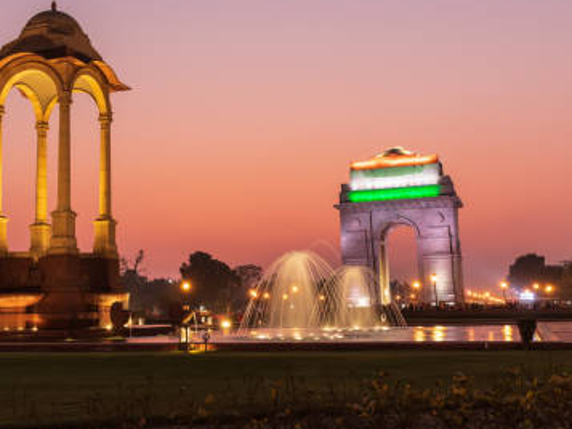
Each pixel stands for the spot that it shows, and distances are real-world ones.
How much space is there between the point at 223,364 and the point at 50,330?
51.0 ft

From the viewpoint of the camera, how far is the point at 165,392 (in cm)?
1387

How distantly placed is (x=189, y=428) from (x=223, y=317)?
143 feet

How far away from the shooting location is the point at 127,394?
1343 cm

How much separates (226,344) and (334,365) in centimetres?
766

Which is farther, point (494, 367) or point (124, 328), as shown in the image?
point (124, 328)

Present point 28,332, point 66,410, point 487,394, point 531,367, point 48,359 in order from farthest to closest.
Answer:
1. point 28,332
2. point 48,359
3. point 531,367
4. point 66,410
5. point 487,394

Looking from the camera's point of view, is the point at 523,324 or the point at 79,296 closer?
the point at 523,324

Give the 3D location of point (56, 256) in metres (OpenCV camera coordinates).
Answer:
(-11.48, 2.15, 35.11)

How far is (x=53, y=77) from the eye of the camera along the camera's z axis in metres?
37.5

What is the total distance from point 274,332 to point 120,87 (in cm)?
1692

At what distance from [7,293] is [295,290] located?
18.9 meters

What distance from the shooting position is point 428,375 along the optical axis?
16.4 meters

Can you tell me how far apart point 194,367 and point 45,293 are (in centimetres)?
1834

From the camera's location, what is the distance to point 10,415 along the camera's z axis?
11346 mm

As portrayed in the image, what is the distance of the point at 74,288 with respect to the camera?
34.7 meters

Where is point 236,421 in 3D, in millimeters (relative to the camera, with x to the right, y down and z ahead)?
(-650, 2668, 9313)

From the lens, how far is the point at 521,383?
11811 millimetres

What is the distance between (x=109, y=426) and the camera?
10167mm

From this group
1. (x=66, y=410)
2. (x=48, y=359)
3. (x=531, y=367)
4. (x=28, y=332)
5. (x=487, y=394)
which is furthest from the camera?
(x=28, y=332)

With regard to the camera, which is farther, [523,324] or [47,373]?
[523,324]

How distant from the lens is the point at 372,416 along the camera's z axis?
8.63m

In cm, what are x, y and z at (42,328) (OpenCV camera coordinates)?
(-1174, 555, 3379)
